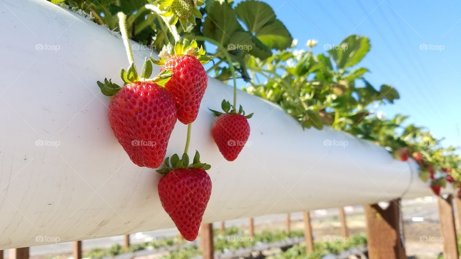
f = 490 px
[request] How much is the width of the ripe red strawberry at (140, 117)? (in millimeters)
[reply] Just about 30 millimeters.
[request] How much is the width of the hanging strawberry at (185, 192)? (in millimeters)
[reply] Just about 27 millimeters.
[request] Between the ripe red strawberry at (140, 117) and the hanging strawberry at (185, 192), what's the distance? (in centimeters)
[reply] 5.1 centimeters
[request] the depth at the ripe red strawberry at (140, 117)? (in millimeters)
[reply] That's 220 millimeters.
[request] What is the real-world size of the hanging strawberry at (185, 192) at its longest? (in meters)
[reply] That's around 0.045 meters.
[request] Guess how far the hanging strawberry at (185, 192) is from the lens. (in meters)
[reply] I'd say 0.249 meters.
